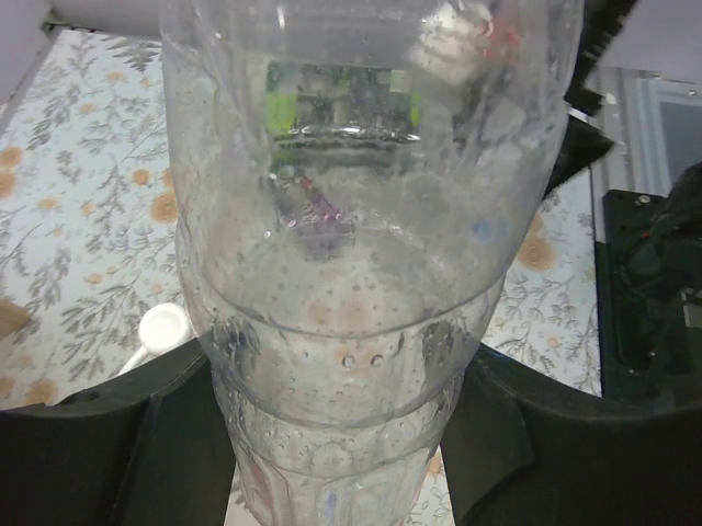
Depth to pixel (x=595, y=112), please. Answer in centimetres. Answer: about 30.3 cm
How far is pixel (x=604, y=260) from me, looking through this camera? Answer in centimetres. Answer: about 45.8 cm
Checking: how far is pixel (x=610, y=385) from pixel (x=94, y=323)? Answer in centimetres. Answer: about 51.0 cm
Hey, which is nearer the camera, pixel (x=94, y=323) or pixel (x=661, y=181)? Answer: pixel (x=94, y=323)
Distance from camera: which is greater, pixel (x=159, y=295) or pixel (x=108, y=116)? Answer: pixel (x=108, y=116)
